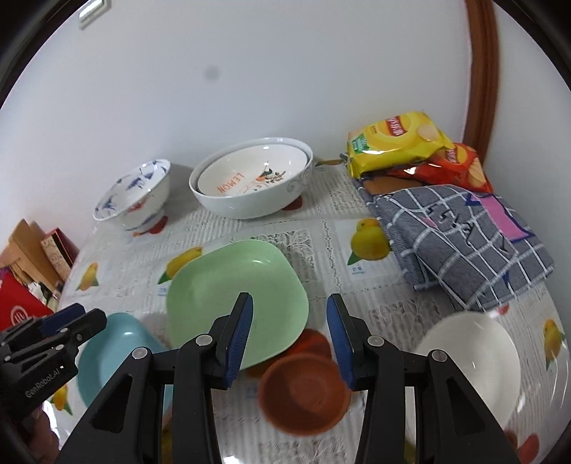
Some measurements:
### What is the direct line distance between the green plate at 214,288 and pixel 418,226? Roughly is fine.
Approximately 0.24 m.

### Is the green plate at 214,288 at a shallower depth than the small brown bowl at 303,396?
No.

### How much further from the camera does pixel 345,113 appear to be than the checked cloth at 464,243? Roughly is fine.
Approximately 0.16 m.

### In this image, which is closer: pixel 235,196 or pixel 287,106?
Pixel 235,196.

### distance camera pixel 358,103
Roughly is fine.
Approximately 0.35 m.

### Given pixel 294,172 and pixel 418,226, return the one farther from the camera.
Pixel 294,172.

